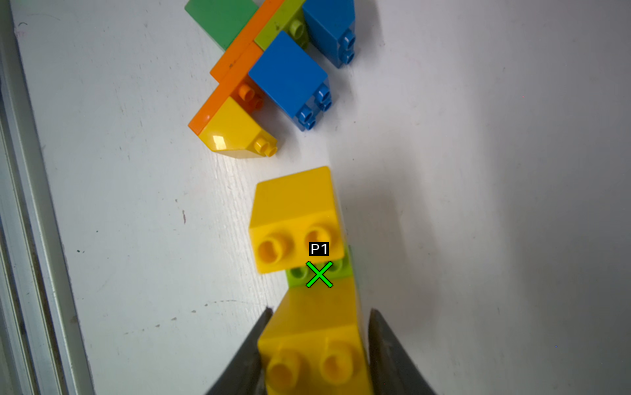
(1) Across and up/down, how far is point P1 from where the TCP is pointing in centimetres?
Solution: Needs 0 centimeters to the right and 2 centimeters up to point at point P1.
